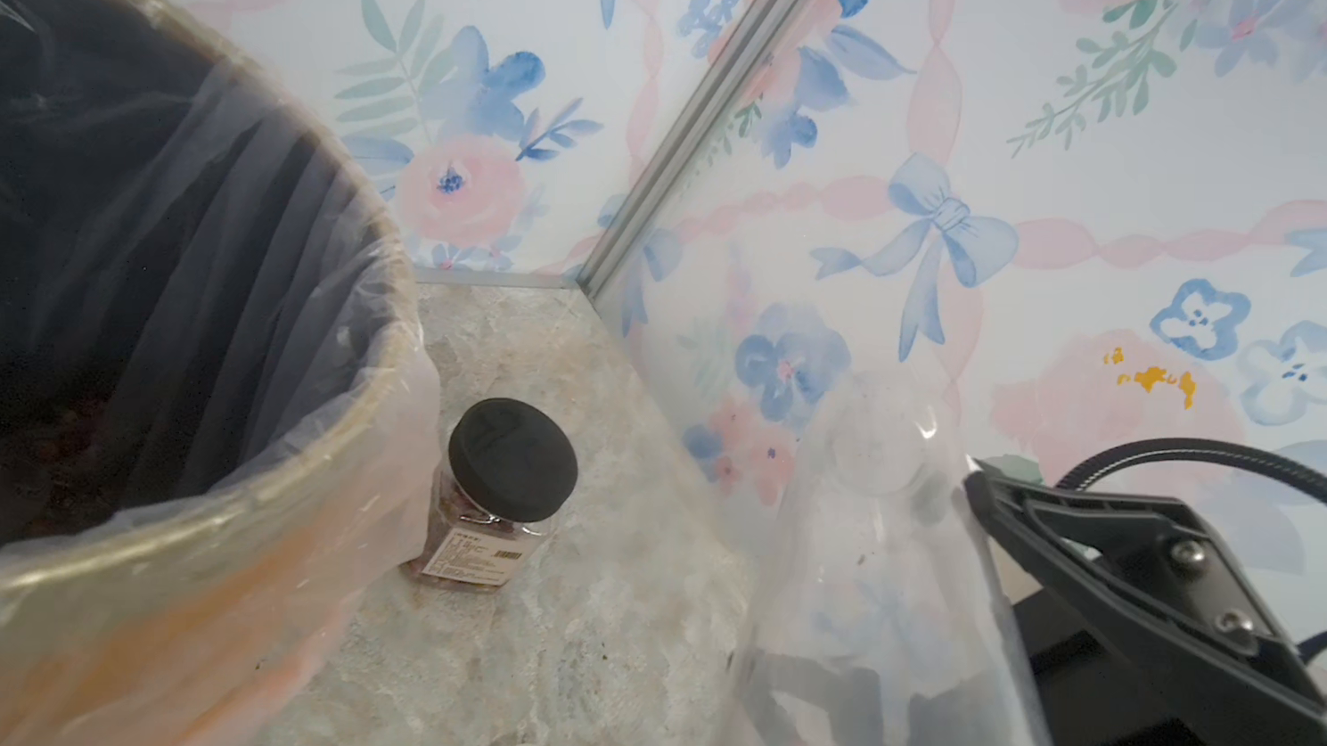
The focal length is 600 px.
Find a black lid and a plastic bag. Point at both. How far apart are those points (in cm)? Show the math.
Black lid: pixel (511, 450), depth ~ 39.4 cm
Plastic bag: pixel (125, 239), depth ~ 23.4 cm
Gap across the image ~ 12.9 cm
Depth gap = 39.4 - 23.4 = 16.0 cm
Distance = sqrt(gap across the image**2 + depth gap**2) = sqrt(12.9**2 + 16.0**2) = 20.6 cm
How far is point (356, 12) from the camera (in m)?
0.420
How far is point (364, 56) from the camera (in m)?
0.446
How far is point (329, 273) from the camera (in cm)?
21.1
